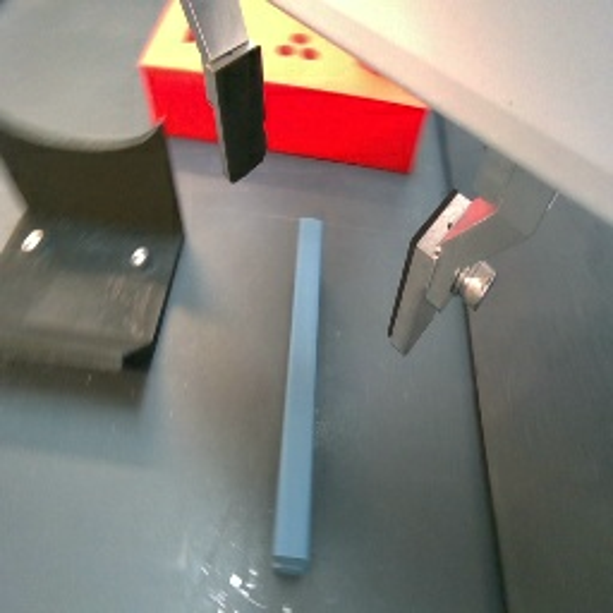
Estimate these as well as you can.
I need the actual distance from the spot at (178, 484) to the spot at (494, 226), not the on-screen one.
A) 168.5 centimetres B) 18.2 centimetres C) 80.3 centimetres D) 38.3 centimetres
B
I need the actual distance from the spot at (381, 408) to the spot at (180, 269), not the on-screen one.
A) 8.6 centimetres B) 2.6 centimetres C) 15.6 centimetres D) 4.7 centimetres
C
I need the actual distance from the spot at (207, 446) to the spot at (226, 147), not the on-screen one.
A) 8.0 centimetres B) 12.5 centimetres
B
